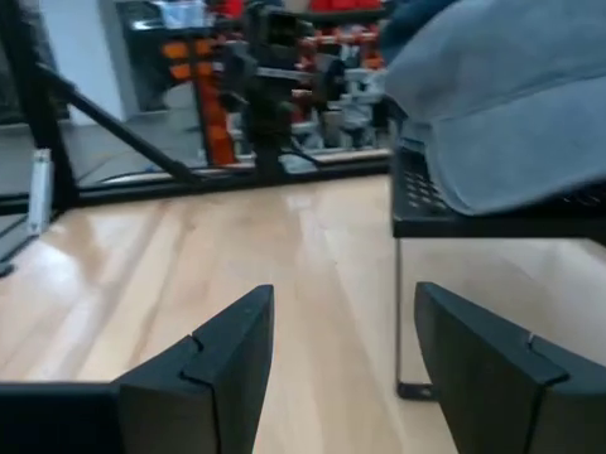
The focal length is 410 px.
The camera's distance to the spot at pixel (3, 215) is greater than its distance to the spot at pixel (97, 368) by 39.0 cm.
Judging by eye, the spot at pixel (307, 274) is 45.7 cm from the camera.
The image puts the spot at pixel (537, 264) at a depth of 44.0 cm.
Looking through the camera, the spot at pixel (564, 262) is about 43.8 cm away.
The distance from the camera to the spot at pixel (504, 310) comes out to 37.2 cm.
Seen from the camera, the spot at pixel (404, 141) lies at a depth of 35.3 cm.
